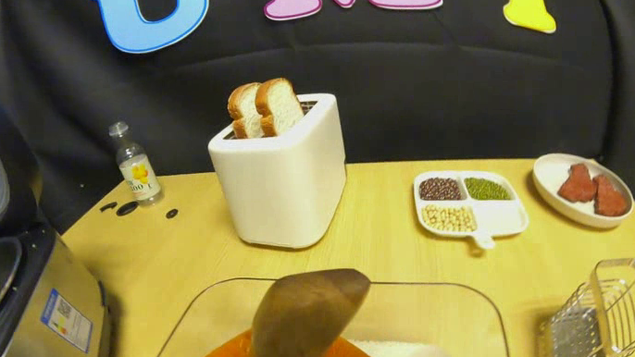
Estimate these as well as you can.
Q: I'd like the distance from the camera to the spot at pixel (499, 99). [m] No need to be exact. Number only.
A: 0.56
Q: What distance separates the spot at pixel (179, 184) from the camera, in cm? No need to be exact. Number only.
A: 59
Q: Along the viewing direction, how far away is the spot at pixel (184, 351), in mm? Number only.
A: 219
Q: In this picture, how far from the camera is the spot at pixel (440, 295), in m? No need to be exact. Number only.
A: 0.26
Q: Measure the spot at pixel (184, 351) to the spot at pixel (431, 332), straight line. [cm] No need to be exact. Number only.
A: 24
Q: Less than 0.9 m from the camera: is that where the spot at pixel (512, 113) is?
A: Yep
